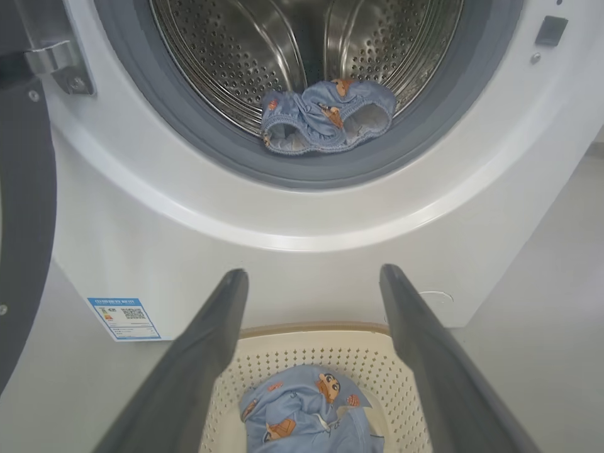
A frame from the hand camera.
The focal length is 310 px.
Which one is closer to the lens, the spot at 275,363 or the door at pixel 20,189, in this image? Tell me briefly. The door at pixel 20,189 is nearer.
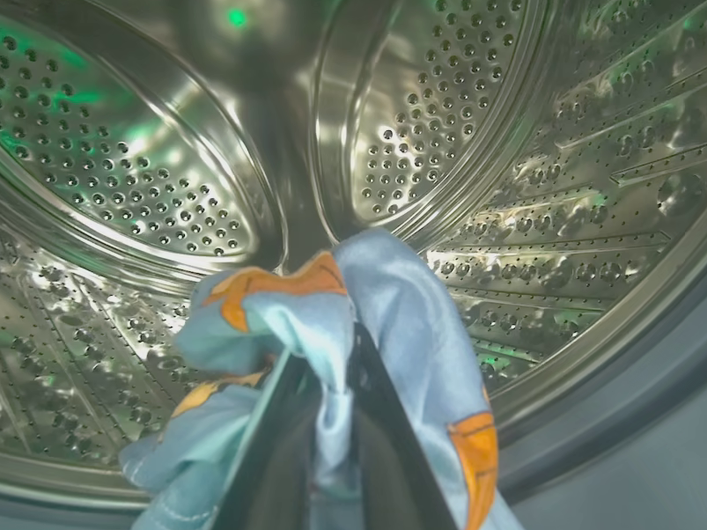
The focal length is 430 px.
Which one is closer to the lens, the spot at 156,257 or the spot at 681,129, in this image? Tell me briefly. The spot at 681,129 is nearer.
